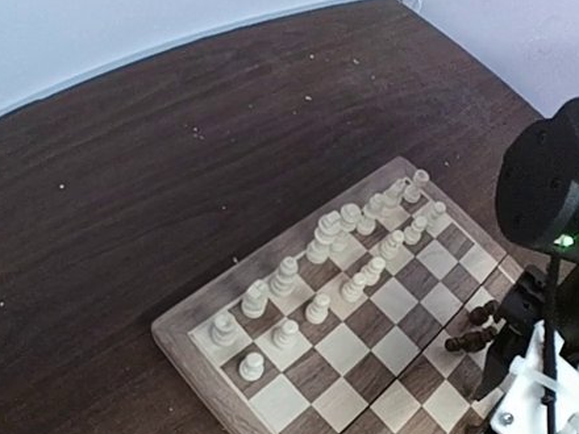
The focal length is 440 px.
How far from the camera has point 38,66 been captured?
0.431 meters

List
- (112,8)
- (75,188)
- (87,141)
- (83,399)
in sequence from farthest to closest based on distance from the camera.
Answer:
(112,8) > (87,141) > (75,188) > (83,399)

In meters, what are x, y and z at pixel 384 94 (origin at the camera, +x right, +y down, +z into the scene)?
(0.117, -0.153, 0.527)

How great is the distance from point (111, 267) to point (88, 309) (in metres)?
0.040

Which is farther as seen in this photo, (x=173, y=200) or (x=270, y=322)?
(x=173, y=200)

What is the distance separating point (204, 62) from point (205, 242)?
0.249 m

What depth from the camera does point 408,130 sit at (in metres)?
0.494

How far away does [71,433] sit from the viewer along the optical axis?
0.262m

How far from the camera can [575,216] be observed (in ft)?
0.485

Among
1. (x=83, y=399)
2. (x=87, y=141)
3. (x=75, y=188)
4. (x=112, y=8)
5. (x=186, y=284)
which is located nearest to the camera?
(x=83, y=399)

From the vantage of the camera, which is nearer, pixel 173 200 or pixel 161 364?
pixel 161 364

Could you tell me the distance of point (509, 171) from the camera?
0.621 ft

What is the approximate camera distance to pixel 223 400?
27.3 centimetres

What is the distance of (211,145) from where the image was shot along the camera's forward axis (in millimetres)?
430

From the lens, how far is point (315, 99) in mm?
496

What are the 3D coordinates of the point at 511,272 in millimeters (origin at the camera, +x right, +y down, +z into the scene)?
(205, 49, 374)

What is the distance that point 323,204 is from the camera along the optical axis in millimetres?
411

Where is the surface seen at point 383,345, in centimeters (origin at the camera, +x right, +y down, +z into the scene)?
(7.0, 9.4, 31.4)

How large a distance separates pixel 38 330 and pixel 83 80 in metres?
0.294

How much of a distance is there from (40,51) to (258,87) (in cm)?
25.4

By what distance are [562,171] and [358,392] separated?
0.207m

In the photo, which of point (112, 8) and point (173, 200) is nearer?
point (173, 200)

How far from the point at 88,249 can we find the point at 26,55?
24.9 cm
